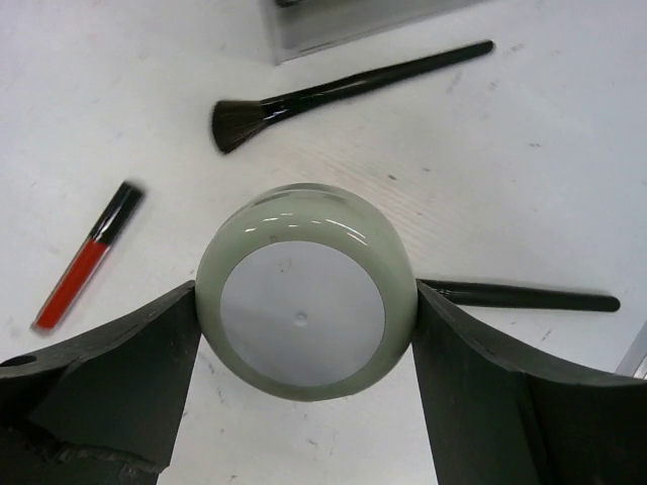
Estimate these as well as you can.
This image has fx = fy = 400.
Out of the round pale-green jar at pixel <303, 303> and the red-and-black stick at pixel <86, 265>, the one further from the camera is the red-and-black stick.
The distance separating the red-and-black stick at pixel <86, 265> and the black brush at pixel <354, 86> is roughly 7.5 in.
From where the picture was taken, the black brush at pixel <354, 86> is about 9.3 in away.
